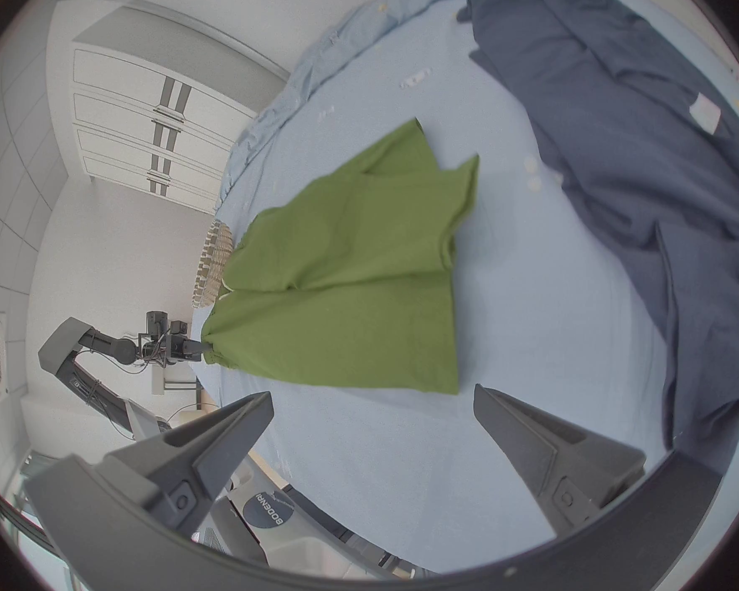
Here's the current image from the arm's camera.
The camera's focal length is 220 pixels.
> What depth does the camera see the surface at column 358, row 243 at (centimetres)?
20.6cm
> By how much does the camera's distance to the surface at column 208, row 344 exceed its distance to the surface at column 295, row 481 (centimetres)?
17.1cm
> Tell me the distance from the viewpoint to the surface at column 402, row 355. I need it in centimetres.
15.2cm
> Could you estimate how far the surface at column 510, row 184 is from the camera (centimetres)?
13.1cm
